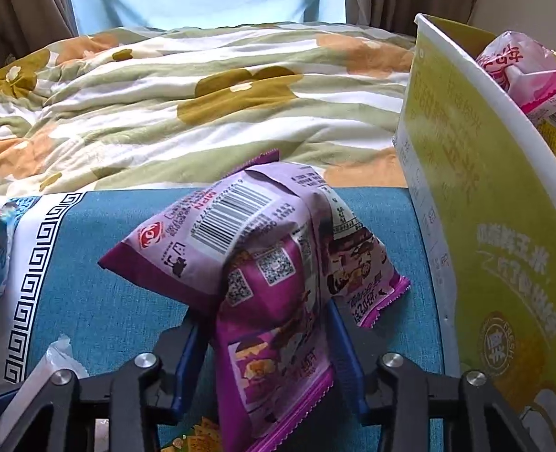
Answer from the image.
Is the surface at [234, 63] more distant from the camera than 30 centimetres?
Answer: Yes
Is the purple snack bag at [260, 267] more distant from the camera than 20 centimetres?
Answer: No
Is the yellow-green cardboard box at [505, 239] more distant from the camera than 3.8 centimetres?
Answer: Yes
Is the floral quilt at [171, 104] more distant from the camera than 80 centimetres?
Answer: No
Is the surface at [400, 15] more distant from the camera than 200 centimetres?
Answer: No
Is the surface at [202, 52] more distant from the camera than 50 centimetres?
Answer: Yes
